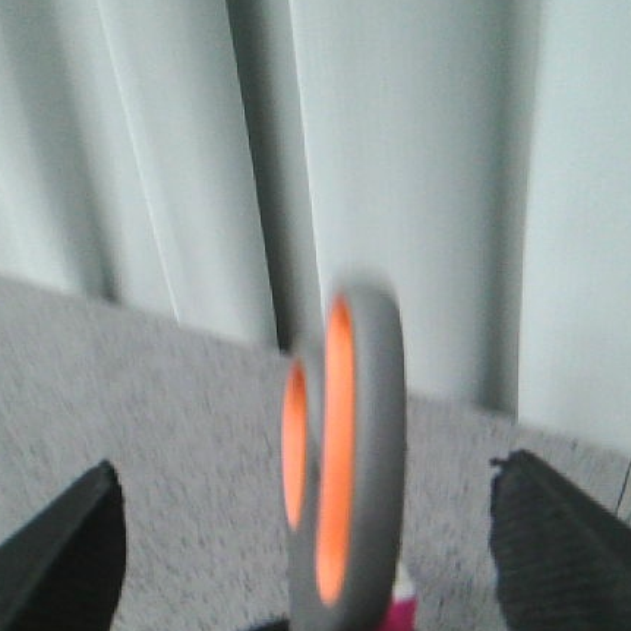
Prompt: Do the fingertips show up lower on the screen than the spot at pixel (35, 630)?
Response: no

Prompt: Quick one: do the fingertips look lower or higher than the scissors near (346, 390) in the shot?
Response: lower

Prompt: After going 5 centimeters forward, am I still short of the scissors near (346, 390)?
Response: no

